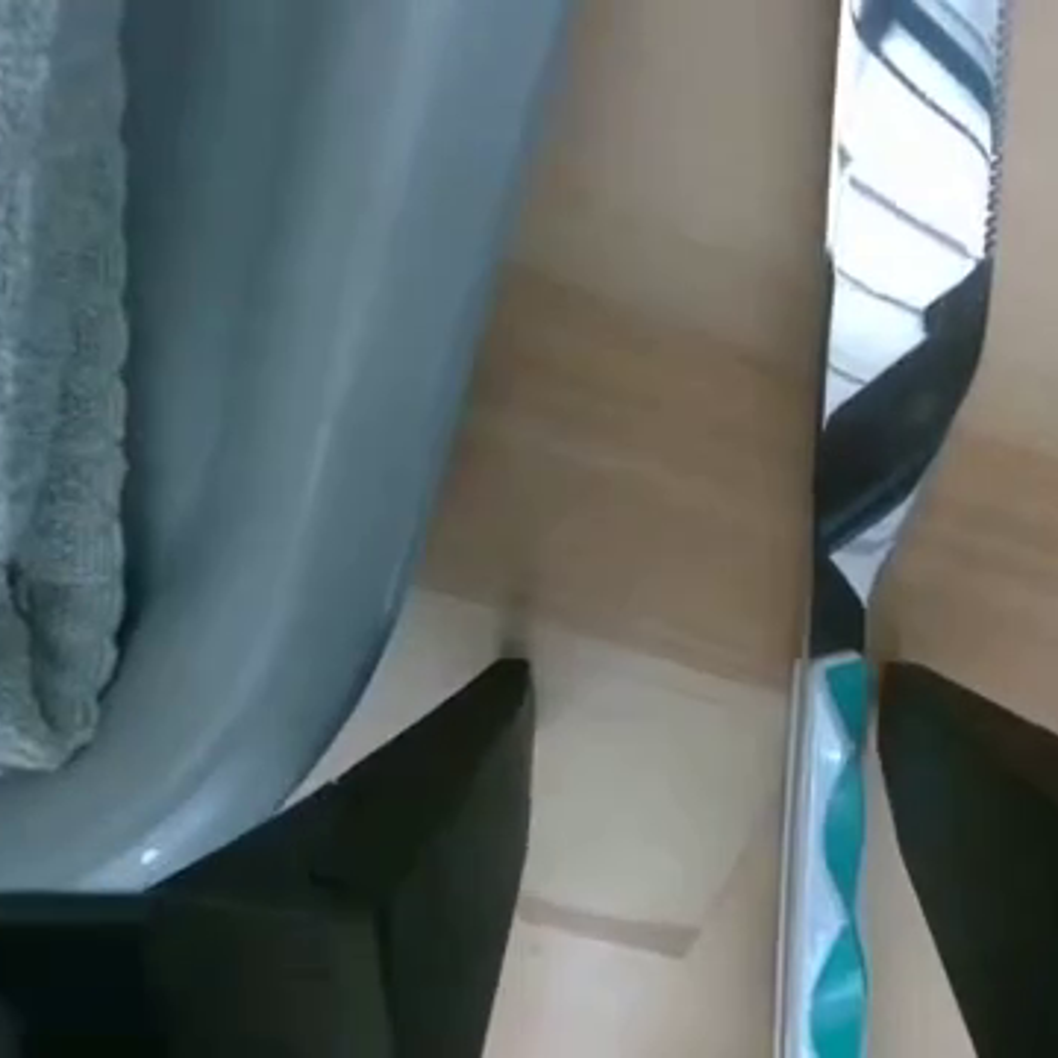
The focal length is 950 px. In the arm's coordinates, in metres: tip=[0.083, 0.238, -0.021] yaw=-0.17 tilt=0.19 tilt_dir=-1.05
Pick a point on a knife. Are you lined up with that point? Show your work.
Knife: pixel (853, 733)
Spot straight below the gripper: (709, 696)
Error right in the picture ≈ 0.013 m
Error up in the picture ≈ 0.003 m
Picture right, in the arm's axes = (cos(yaw), sin(yaw)) = (cos(-0.17), sin(-0.17)) = (0.986, -0.169)
Picture up, in the arm's axes = (-sin(yaw), cos(yaw)) = (0.169, 0.986)
Move = error right × picture right + error up × picture up = 0.013 × (0.986, -0.169) + 0.003 × (0.169, 0.986) = (0.013, 0.001) m
Target = tip + move = (0.083, 0.238) + (0.013, 0.001) = (0.096, 0.239) m
Length of the move = √(0.013² + 0.001²) = 0.013 m
Lined up (within 0.02 m)? 0.013 < 0.02, so yes
